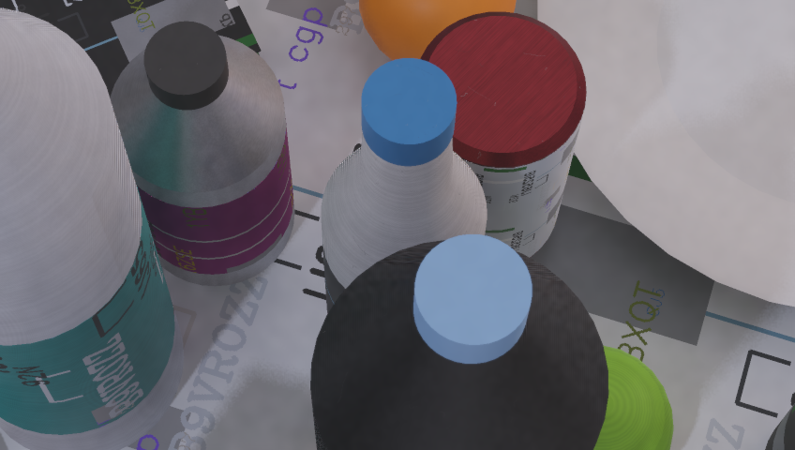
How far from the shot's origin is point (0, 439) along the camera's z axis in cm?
77.2

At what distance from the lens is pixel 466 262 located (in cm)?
47.1

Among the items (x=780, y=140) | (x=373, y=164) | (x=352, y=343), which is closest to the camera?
(x=352, y=343)

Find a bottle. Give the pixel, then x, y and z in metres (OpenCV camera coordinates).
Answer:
(207,153), at (-0.071, -0.027, 0.692)

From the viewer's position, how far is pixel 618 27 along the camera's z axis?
0.836 meters

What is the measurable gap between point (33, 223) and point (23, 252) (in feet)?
0.035

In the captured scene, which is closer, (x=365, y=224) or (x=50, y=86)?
(x=50, y=86)

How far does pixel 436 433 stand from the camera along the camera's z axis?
0.502 metres

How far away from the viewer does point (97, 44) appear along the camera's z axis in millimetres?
826

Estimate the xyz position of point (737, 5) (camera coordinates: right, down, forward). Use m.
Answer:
(0.157, -0.101, 0.848)

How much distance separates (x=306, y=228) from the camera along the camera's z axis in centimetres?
80.8

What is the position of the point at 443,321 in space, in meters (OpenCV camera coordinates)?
(0.012, 0.024, 0.465)

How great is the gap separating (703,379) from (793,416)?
7.6 cm

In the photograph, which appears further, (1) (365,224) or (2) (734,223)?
(2) (734,223)

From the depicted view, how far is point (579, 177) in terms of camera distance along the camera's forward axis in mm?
819

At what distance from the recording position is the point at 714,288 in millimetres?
801

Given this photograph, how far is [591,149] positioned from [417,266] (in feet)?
0.967
